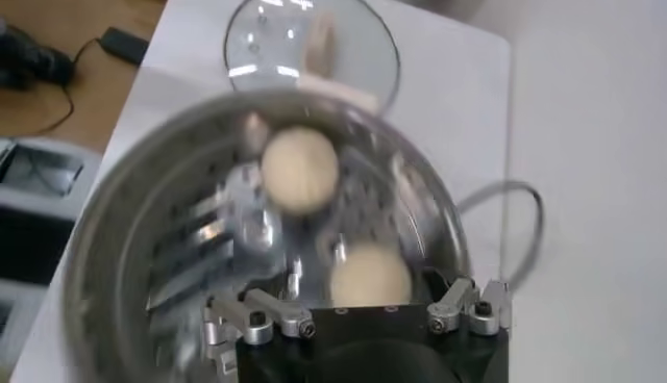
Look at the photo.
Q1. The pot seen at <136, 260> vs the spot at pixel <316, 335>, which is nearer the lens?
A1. the spot at pixel <316, 335>

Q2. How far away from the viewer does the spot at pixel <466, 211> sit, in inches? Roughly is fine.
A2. 20 in

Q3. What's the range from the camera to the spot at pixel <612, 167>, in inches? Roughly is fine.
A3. 14 in

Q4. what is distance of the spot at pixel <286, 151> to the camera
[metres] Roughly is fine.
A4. 0.30 m

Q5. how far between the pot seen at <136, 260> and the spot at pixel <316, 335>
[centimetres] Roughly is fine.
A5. 22 cm

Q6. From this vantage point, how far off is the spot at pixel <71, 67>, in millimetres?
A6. 1260 mm

